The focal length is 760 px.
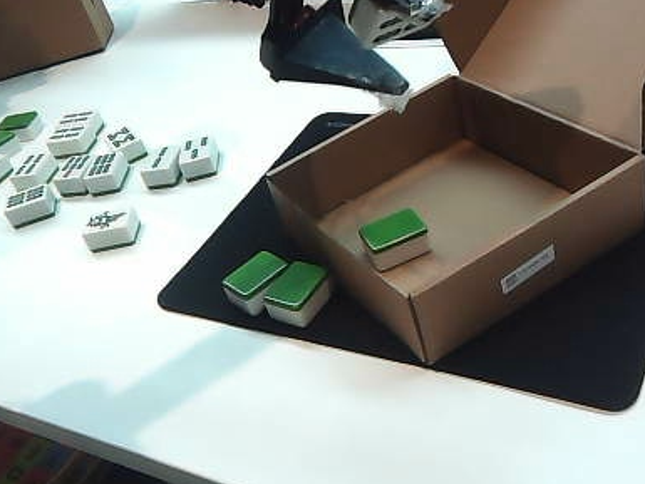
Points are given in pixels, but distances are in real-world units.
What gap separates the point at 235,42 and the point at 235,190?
345 millimetres

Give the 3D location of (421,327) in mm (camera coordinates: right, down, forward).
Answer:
(60, 52, 460)

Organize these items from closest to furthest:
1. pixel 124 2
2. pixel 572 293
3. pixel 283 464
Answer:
pixel 283 464 → pixel 572 293 → pixel 124 2

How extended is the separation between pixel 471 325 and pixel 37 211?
18.64 inches

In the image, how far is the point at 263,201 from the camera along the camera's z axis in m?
0.680

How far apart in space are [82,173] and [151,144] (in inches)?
3.52

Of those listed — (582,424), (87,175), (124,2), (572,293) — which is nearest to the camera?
(582,424)

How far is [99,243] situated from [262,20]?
0.465 m

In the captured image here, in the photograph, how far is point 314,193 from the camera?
2.035ft

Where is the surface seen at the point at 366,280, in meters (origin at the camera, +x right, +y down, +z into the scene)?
(0.028, 0.025, 0.493)

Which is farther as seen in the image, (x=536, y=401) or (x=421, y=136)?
(x=421, y=136)

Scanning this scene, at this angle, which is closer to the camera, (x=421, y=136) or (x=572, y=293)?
(x=572, y=293)

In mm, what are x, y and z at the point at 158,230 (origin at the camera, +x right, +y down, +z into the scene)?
(-149, -11, 692)

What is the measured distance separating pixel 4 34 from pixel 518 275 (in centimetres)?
87.4

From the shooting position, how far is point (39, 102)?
1.005 m

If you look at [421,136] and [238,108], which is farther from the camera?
[238,108]

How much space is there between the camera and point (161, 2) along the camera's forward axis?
3.910ft

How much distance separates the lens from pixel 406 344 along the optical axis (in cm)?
49.3

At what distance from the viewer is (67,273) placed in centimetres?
67.4

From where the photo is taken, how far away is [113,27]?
3.785 feet

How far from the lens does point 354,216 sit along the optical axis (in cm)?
62.4

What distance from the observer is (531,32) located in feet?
1.983

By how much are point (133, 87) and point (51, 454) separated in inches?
26.89
